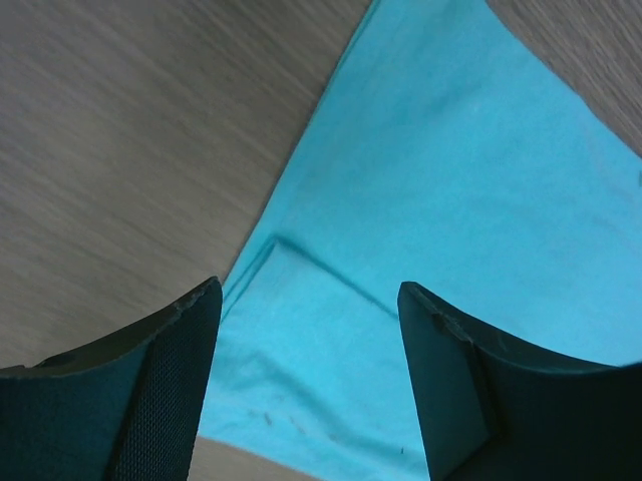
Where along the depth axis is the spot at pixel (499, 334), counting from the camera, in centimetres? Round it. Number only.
9

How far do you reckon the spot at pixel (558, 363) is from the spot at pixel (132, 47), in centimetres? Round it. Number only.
20

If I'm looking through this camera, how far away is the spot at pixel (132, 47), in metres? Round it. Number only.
0.17

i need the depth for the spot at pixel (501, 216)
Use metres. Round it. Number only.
0.22

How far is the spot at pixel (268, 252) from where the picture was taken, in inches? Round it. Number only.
9

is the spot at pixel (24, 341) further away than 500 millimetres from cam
no

